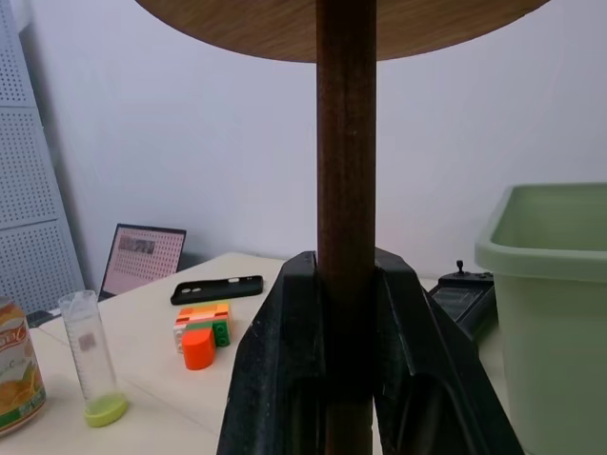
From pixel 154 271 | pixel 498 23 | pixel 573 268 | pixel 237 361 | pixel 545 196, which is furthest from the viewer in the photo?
pixel 154 271

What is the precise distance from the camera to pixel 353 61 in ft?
0.236

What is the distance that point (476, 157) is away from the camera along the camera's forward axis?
51.5 centimetres

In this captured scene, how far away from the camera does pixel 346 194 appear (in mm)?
73

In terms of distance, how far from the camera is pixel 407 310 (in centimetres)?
6.7

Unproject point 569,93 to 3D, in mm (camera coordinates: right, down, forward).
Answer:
(313, -158, 443)

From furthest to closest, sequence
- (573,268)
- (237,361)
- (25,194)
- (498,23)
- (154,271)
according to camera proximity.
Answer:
(25,194) → (154,271) → (573,268) → (498,23) → (237,361)

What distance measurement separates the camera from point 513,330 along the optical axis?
0.229 m

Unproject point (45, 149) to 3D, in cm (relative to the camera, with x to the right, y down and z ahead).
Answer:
(-85.8, -25.8, 122.8)

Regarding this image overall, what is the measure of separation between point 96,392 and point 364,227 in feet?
1.181

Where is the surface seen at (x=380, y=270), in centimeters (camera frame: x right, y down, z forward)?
(1.6, 0.9, 7.7)

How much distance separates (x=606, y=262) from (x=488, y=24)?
14.8cm

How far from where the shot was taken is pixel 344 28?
0.072m

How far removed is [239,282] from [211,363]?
23.2 centimetres

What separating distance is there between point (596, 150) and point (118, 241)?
1074 millimetres

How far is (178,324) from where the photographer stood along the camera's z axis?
453 mm

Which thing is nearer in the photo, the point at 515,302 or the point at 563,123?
the point at 515,302

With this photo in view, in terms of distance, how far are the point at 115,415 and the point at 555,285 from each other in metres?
0.364

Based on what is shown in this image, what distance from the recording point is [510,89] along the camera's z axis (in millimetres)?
478

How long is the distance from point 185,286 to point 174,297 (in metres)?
0.033

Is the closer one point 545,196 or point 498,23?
point 498,23

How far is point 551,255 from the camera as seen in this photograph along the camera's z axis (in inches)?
7.78

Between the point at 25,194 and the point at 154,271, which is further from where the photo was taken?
the point at 25,194
